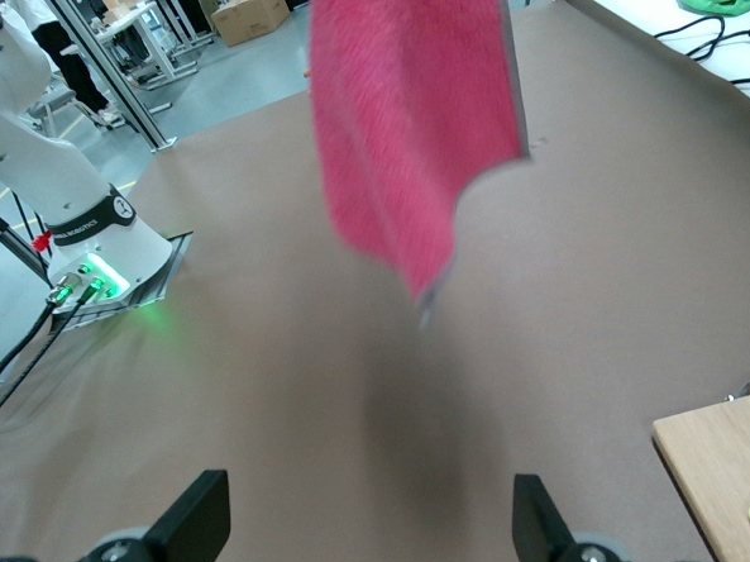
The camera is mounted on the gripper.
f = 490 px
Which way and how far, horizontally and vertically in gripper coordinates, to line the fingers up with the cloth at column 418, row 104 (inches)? The gripper should go 0.7 in to the right and 6.1 in up.
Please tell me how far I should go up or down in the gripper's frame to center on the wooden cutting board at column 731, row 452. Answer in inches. It's 2.8 in down.
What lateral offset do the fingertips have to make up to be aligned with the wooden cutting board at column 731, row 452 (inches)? Around 9.9 in to the right.
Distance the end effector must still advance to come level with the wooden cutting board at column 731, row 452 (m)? About 0.185 m.
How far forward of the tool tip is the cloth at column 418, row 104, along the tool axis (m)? About 0.114 m, forward only.
